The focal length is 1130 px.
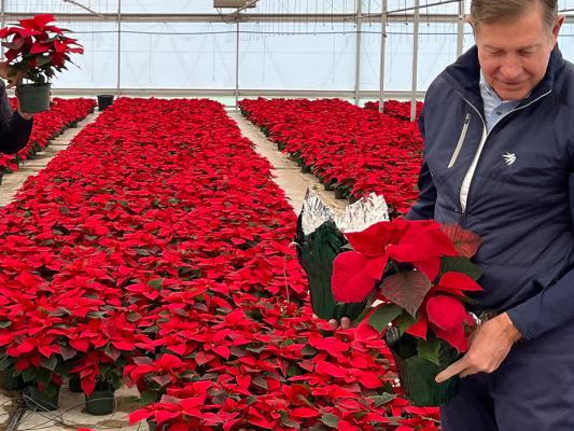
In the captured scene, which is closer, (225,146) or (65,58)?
(65,58)

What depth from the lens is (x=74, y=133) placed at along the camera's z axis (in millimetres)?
20328

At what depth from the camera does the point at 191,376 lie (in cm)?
440

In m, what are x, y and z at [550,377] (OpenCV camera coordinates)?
(0.48, 0.30, 2.21)

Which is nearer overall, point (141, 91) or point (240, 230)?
point (240, 230)

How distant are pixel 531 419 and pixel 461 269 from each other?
1.06 ft

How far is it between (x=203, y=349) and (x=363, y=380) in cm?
68

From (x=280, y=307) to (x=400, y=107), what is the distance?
1824cm

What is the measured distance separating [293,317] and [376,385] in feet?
3.46

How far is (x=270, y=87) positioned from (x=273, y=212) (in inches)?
994

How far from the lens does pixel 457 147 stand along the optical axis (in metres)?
2.36

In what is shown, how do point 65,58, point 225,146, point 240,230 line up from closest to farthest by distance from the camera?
point 65,58
point 240,230
point 225,146

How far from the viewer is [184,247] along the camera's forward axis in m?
6.67

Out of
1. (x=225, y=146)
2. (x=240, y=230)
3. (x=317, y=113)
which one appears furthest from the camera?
(x=317, y=113)

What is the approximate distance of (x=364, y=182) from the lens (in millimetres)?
10556

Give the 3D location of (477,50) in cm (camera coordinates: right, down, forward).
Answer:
(36, -32, 224)

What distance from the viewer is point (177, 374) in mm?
4393

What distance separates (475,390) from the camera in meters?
2.34

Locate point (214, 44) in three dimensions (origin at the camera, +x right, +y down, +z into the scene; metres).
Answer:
(-2.11, -4.98, 32.96)

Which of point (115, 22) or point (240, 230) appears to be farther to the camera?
point (115, 22)

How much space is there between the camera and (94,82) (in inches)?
1297

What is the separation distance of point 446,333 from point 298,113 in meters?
18.2

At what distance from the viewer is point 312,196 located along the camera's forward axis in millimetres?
2368
